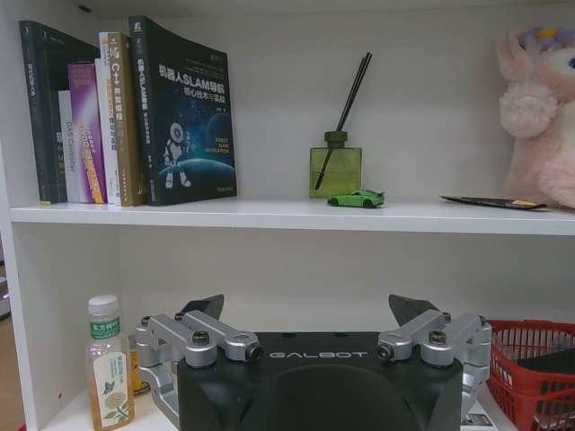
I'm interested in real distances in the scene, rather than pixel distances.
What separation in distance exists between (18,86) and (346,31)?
20.12 inches

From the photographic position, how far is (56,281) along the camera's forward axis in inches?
21.98

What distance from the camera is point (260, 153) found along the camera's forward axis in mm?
657

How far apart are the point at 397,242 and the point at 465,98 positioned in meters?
0.279

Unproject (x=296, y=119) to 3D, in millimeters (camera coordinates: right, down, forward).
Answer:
(15, -182, 642)

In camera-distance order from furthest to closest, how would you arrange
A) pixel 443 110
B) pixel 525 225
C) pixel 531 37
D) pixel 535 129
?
1. pixel 443 110
2. pixel 531 37
3. pixel 535 129
4. pixel 525 225

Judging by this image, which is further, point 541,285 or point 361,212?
point 541,285

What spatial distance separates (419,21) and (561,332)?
615mm

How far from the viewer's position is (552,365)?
0.600 metres

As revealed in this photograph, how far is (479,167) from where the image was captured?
24.52 inches

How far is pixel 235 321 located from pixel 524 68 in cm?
65.3

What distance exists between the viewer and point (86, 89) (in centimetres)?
50.3

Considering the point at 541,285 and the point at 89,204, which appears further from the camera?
the point at 541,285

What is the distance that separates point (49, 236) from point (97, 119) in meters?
0.199

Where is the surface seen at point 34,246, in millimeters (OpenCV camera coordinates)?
(-375, 39, 516)

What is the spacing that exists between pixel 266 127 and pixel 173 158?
0.652ft

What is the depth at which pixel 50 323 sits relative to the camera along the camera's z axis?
550 mm

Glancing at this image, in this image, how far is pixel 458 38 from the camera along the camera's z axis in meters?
0.593

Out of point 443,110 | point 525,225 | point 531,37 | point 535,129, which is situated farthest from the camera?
point 443,110

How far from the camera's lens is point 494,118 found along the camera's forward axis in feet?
1.979

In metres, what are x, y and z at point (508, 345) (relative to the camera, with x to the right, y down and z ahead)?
(0.412, 0.236, 0.657)

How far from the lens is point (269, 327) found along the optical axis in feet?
2.342

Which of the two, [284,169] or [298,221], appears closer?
[298,221]
